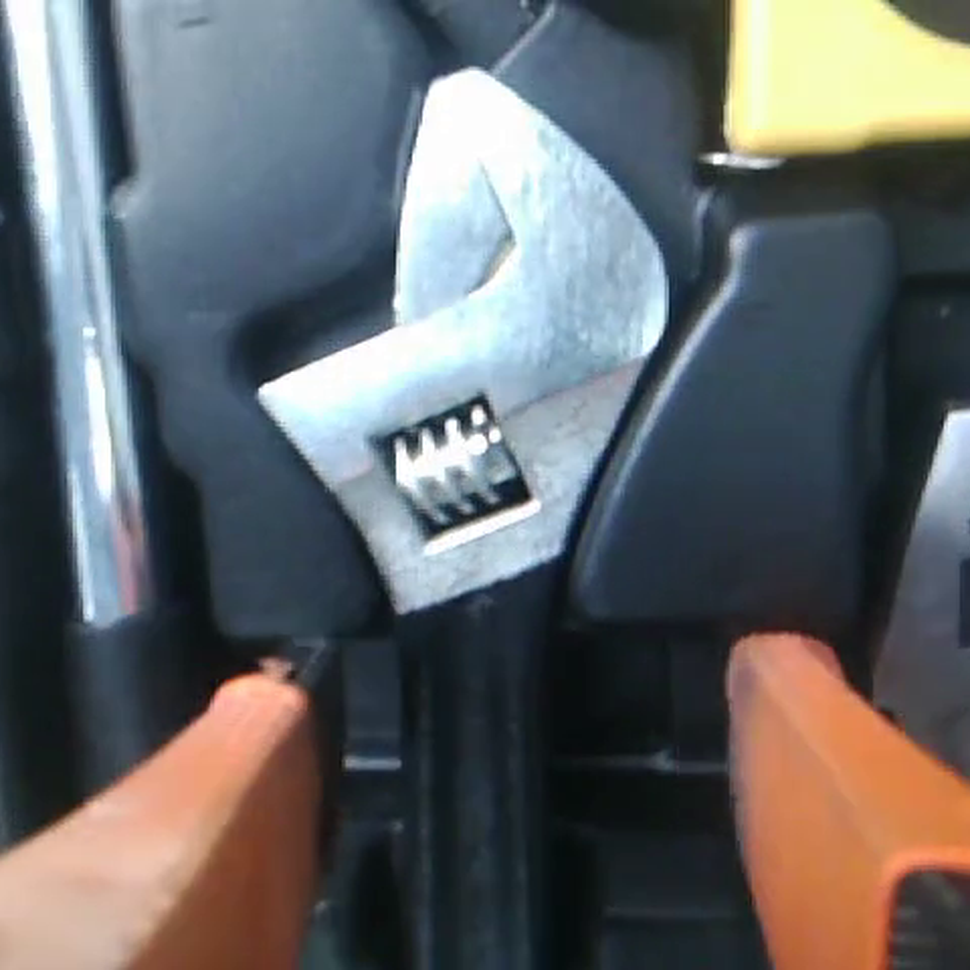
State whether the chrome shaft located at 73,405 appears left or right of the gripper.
Left.
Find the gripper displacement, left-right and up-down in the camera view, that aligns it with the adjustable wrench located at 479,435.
Left by 1cm, then up by 3cm.
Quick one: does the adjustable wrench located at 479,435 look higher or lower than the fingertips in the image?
Higher.
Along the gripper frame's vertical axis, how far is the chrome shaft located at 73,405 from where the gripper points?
Up by 3cm.
